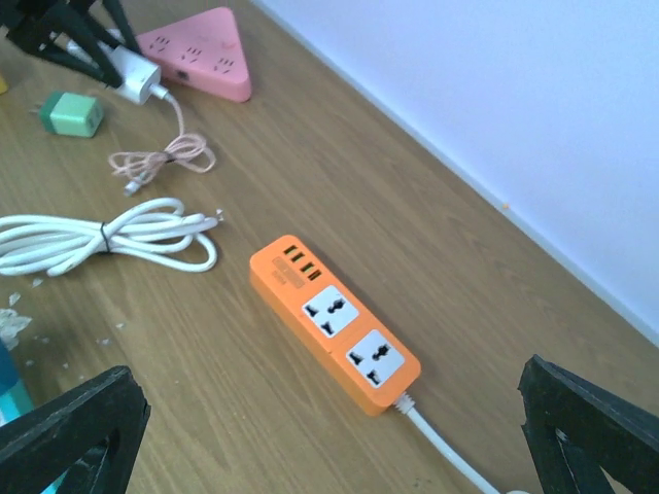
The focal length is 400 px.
**Checking: how far is the orange power strip from my camera right now, in centimetres? Number only.**
31.0

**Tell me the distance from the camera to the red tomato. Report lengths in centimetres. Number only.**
not in frame

**farther from camera: point (359, 474) or point (96, 281)?**
point (96, 281)

